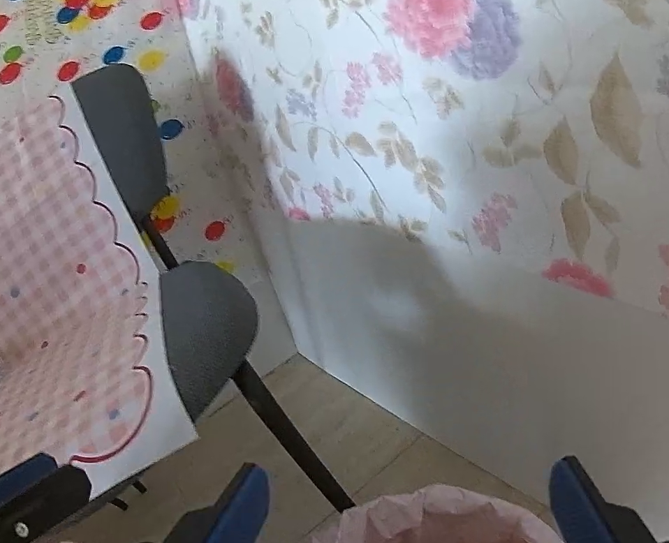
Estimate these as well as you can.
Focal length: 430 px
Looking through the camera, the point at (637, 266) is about 11.3 inches away.
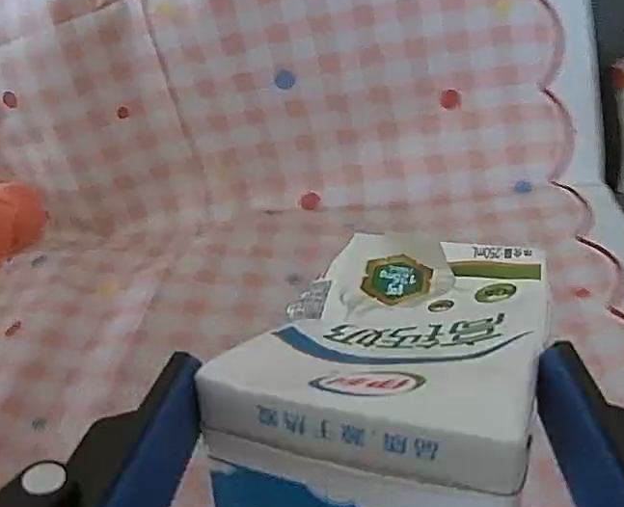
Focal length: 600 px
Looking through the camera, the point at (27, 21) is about 15.0 inches away.
